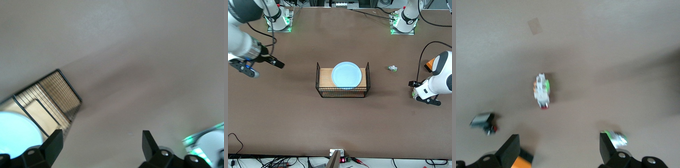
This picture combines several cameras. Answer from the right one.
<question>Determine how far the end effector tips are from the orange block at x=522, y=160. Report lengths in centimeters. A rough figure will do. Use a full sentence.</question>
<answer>From the fingertips, the distance to the orange block at x=522, y=160 comes to 30 centimeters.</answer>
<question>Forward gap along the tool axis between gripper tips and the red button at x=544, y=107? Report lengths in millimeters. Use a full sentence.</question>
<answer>Moving straight along its axis, the tool tip reaches the level of the red button at x=544, y=107 after 162 millimeters.</answer>
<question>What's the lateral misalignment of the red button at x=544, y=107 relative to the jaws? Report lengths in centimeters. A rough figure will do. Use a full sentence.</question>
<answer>Seen from the wrist camera, the red button at x=544, y=107 is offset from the fingertips by 5 centimeters to the left.</answer>
